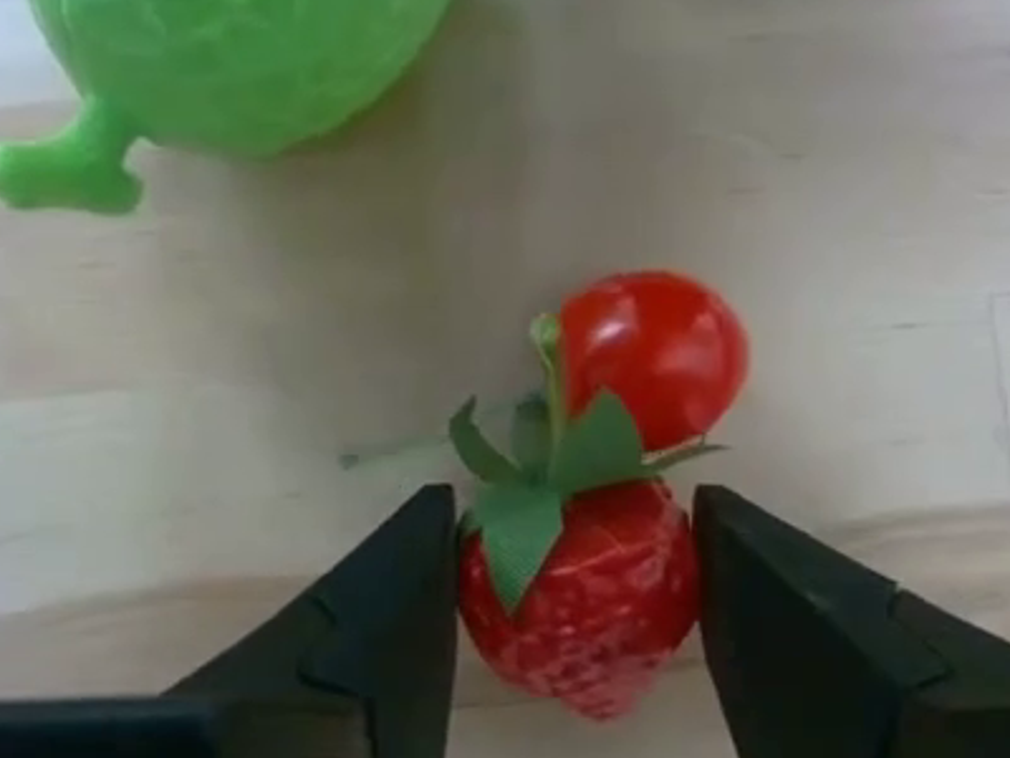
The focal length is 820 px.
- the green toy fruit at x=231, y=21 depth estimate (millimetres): 86
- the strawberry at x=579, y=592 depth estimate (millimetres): 93
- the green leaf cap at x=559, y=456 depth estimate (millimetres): 98
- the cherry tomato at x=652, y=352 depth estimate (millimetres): 102
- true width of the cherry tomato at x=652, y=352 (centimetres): 2.5
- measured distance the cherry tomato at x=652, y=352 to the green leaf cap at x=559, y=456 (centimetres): 1.8
